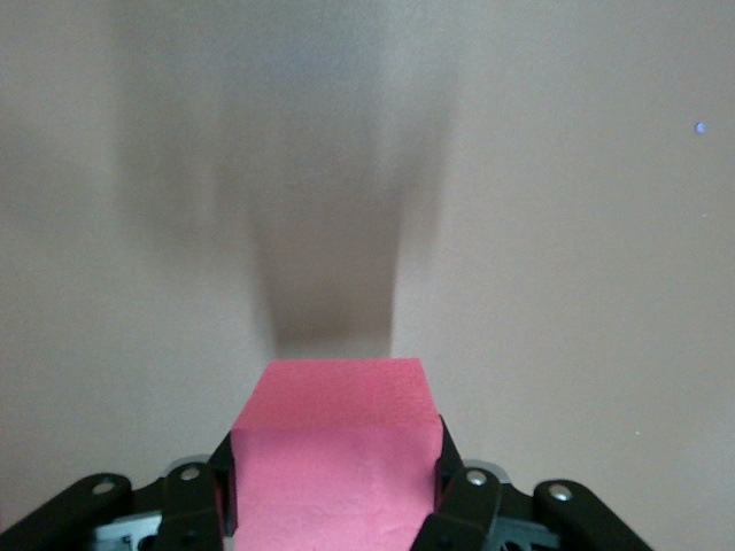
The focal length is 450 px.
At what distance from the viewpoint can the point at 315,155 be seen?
20.4 cm

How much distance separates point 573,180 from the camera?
0.726ft

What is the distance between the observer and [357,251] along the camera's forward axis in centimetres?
21.9

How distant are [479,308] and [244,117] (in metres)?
0.15

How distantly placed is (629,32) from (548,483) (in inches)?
8.08

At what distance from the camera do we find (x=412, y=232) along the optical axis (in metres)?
0.22

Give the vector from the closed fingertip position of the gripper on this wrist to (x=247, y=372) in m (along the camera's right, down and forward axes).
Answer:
(-0.054, -0.015, 0.066)

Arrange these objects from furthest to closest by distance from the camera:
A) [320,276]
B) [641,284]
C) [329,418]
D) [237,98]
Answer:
[641,284] → [320,276] → [237,98] → [329,418]

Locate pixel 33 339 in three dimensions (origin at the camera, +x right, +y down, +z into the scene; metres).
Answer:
(-0.162, 0.028, 0.213)

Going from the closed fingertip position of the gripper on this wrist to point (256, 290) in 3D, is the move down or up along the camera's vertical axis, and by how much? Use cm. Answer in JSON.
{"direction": "up", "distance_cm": 5.7}

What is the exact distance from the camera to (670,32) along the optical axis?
0.678 feet

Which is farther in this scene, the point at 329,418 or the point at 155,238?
the point at 155,238

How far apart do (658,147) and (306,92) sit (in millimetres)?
176

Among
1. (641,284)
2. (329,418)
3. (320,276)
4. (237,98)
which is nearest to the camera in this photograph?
(329,418)

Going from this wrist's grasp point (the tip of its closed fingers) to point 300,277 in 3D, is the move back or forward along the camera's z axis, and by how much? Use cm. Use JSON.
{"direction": "forward", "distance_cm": 5.5}

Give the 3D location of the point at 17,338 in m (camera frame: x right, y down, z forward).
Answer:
(-0.169, 0.028, 0.211)

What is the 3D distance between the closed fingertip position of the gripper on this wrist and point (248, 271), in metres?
0.10

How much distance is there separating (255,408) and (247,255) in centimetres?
9.4

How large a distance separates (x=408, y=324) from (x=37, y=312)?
0.589 feet

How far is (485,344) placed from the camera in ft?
0.79

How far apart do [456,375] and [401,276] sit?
6.6 centimetres

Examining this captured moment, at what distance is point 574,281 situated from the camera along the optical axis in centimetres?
23.7

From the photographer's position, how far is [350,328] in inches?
9.04

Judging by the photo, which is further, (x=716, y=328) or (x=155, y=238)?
(x=716, y=328)

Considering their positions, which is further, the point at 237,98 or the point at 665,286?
the point at 665,286

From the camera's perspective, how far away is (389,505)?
0.13m

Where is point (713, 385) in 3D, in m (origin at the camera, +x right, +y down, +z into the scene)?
(0.207, 0.063, 0.267)
